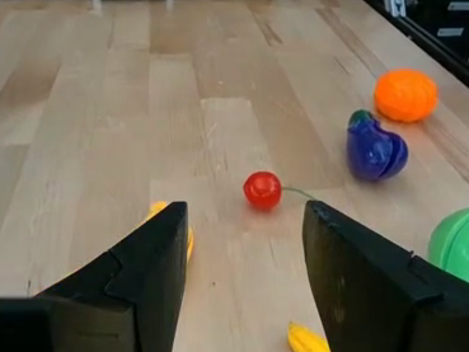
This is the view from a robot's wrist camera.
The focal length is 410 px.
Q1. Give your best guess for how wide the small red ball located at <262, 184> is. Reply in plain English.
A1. The small red ball located at <262, 184> measures 0.9 in across.

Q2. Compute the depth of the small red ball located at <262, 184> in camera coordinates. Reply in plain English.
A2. The depth at the small red ball located at <262, 184> is 10.4 in.

